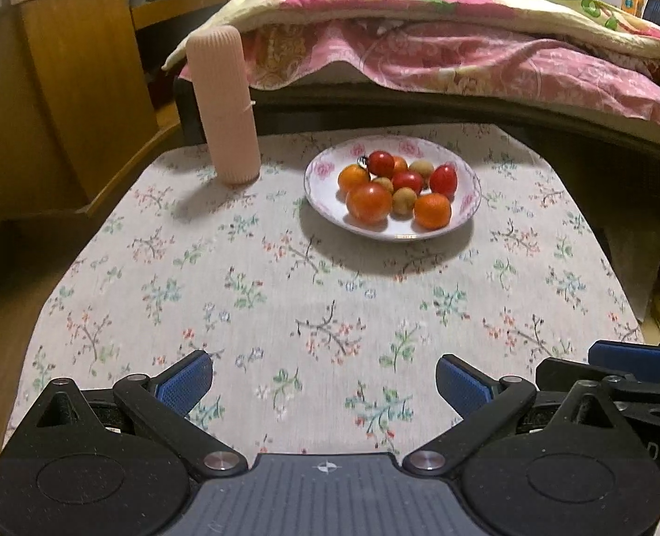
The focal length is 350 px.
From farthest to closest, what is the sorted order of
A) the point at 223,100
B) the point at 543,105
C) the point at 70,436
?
the point at 543,105
the point at 223,100
the point at 70,436

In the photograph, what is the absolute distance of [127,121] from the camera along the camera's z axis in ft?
2.325

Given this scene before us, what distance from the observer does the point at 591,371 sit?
0.108 meters

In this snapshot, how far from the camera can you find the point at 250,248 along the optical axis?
33.3 cm

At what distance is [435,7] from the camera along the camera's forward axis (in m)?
0.328

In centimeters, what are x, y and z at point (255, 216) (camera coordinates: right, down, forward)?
(-8.0, -5.6, 36.7)

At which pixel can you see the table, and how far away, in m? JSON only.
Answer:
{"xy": [281, 252], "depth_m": 0.329}

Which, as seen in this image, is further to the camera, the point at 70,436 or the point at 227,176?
the point at 227,176

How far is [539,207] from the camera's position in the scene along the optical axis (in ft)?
1.159

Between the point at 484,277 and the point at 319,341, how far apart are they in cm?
15.8

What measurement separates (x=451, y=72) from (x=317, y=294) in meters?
0.301

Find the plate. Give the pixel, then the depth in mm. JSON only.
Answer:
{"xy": [323, 198], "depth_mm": 353}

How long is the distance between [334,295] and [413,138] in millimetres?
231

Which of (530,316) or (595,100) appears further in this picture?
(595,100)

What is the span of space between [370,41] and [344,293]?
0.309 meters

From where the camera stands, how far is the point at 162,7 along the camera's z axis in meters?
0.695

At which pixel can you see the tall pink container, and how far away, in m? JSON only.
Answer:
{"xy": [227, 102], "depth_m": 0.326}

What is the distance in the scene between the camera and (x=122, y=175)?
730 mm

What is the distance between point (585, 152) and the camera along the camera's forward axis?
407mm

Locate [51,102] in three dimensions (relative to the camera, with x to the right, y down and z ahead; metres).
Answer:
(-0.546, -0.331, 0.461)
